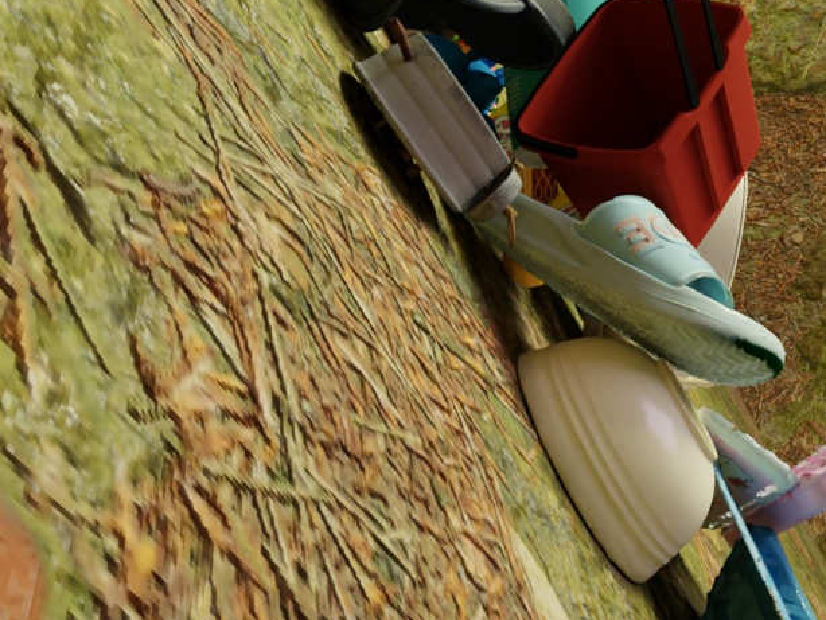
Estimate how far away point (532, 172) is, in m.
1.03
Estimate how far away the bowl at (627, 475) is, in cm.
72.7
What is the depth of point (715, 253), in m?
0.92
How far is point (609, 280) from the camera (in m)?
0.72
